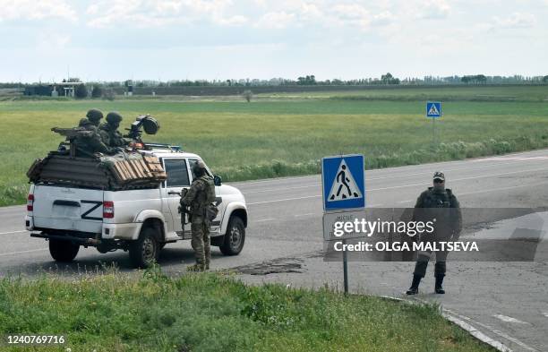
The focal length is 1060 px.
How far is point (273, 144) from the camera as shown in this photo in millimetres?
61125

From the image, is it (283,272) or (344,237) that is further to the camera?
(283,272)

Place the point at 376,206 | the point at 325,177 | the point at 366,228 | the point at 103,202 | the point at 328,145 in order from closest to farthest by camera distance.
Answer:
the point at 325,177, the point at 103,202, the point at 366,228, the point at 376,206, the point at 328,145

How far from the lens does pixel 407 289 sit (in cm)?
1475

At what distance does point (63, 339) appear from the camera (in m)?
9.73

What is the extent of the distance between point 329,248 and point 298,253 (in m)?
0.60

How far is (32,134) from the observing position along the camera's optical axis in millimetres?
70875

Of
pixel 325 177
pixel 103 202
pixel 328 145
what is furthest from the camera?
pixel 328 145

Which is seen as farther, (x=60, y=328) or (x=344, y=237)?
(x=344, y=237)

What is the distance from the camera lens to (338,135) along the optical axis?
72188mm

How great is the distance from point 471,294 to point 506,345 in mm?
3405

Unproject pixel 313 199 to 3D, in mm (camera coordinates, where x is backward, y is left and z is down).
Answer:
(-29172, -1101, 644)

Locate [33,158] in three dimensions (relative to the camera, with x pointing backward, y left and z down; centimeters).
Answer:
(-4734, 1079, -76)

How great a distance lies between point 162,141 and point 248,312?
52357 mm

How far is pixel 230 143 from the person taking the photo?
62188mm

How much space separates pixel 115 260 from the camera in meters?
17.2

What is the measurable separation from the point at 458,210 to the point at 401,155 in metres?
35.5

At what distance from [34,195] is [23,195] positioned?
13.8m

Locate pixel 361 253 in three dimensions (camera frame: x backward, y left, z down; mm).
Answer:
(-18766, -1552, 1385)

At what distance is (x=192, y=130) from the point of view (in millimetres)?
79250

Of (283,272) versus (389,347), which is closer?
(389,347)

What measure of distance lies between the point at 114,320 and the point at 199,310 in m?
0.90

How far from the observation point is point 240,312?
11.2 meters
